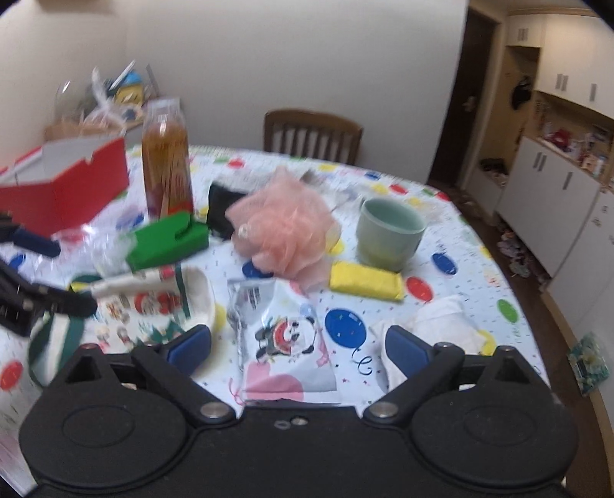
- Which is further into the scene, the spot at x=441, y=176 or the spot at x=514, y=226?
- The spot at x=441, y=176.
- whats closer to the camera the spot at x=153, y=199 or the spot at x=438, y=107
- The spot at x=153, y=199.
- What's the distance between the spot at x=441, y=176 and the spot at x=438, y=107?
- Approx. 195.7 centimeters.
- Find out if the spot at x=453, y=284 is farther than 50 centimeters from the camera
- No.
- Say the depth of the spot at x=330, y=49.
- Approx. 100.4 centimeters.
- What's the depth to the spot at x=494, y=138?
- Approx. 234.4 centimeters.
